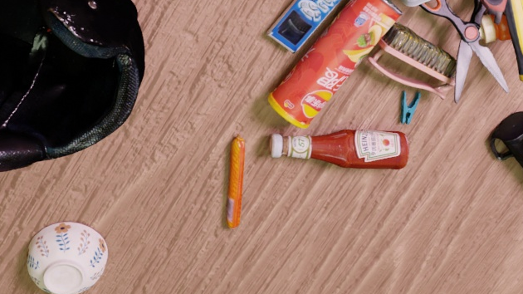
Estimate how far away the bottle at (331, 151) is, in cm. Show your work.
Endpoints: (269, 149), (409, 149)
Physical span ≈ 20.6 cm
Apparent span = 409 - 269 = 140 px
Focal length ≈ 760 px
Depth = focal length * physical span / apparent span = 760 * 20.6 / 140 = 111.8 cm
